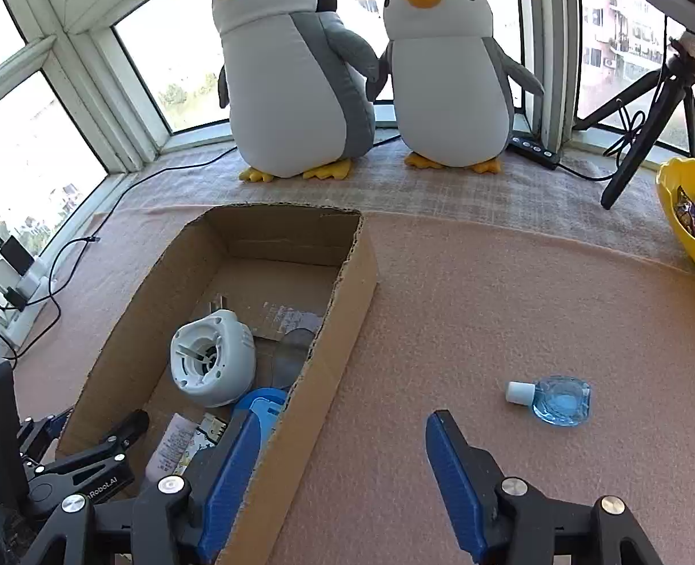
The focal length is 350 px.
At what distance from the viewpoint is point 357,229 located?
0.804 ft

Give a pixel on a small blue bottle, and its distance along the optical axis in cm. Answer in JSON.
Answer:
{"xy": [558, 400], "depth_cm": 17.3}

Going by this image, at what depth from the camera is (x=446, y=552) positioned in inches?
5.79

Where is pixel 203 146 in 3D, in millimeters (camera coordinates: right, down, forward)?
(-257, -253, 570)

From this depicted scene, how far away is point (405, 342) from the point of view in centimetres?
24.0

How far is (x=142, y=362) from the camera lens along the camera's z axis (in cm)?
25.2

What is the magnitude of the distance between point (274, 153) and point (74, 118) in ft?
1.615

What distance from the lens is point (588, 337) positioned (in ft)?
0.675

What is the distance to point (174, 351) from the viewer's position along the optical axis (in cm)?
21.4

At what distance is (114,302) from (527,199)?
0.467 meters

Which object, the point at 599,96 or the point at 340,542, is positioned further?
the point at 599,96

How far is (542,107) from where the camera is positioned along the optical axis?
32.5 centimetres

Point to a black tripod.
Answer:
[660, 119]

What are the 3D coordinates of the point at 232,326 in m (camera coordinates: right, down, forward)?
(-0.075, 0.027, 0.219)

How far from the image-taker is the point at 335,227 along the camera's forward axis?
0.838ft

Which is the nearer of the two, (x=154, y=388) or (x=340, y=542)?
(x=340, y=542)

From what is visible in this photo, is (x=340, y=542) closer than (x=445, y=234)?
Yes

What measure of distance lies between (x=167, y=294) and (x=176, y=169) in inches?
14.64

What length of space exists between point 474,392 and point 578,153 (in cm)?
32.7

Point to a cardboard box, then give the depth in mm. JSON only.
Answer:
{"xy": [358, 294], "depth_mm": 229}
